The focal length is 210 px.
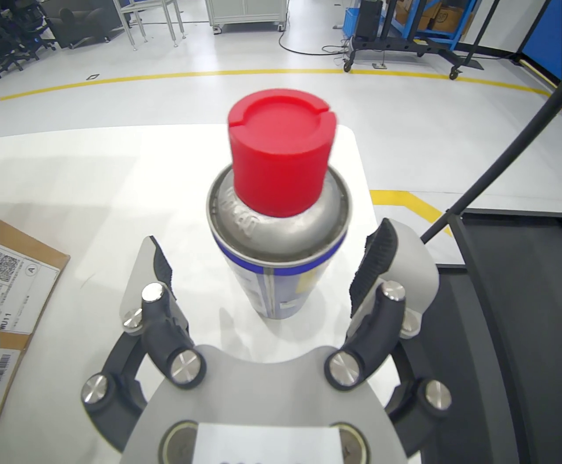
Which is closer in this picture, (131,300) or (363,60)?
(131,300)

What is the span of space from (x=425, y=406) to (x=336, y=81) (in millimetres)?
2147

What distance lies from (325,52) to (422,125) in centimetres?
130.6

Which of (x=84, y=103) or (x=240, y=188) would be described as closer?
(x=240, y=188)

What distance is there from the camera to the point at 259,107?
0.06m

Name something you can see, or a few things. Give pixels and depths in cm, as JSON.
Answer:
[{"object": "can", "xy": [282, 207], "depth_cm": 6.9}]

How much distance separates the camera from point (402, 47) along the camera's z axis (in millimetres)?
1847

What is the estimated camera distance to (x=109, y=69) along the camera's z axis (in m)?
2.00

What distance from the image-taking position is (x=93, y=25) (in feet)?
7.64

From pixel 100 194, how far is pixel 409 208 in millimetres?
1123

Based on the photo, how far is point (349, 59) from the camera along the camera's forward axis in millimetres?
1778

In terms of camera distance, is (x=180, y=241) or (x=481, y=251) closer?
(x=180, y=241)

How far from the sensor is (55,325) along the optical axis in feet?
0.69

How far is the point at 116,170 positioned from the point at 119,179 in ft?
0.09

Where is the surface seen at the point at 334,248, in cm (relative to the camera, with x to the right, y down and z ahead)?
(2.3, 1.0, 8.0)

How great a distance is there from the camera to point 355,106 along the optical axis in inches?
60.22

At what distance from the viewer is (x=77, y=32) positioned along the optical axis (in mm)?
2349

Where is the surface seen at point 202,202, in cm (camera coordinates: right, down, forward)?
(-9.7, -2.7, 28.5)
